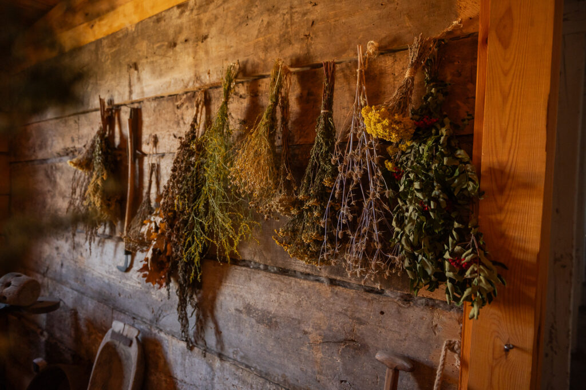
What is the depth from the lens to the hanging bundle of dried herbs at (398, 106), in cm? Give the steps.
Edges: (453, 22), (399, 142)
Actual size across the line of sight ≈ 39.6 cm
Apparent size = √((453 - 399)² + (142 - 22)²) = 132 px
Focal length ≈ 330 px
Distance from the camera = focal length × actual size / apparent size = 330 × 39.6 / 132 = 99.0 cm
